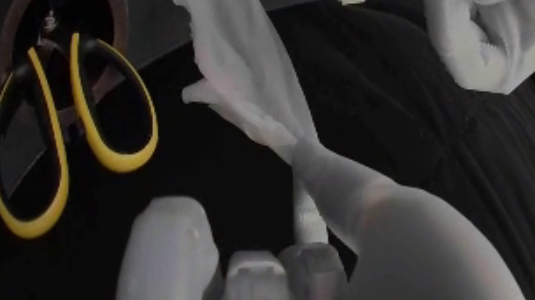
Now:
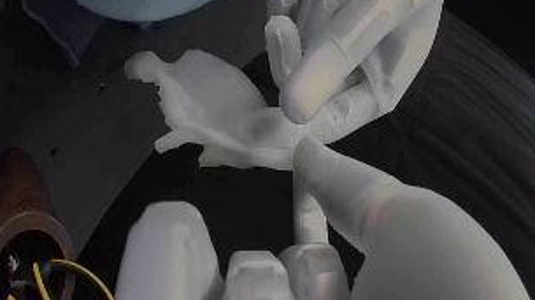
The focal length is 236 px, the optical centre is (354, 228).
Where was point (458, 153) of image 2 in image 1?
[491, 185]
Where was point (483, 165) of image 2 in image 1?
[510, 208]
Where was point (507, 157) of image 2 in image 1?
[534, 211]
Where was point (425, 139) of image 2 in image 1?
[465, 157]
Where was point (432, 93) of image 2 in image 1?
[481, 119]
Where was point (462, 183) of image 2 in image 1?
[488, 214]
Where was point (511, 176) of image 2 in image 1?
[533, 230]
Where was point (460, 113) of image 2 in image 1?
[502, 150]
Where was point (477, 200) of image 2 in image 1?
[498, 237]
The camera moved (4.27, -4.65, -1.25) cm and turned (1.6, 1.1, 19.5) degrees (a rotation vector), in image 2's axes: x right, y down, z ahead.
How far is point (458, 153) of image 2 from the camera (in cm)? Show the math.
Same point in image 1: (491, 185)
Lens distortion: too large to triangulate
Depth by eye ≈ 87.8 cm
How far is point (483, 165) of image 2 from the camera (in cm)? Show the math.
Same point in image 1: (510, 208)
Lens distortion: too large to triangulate
Depth by eye ≈ 89.5 cm
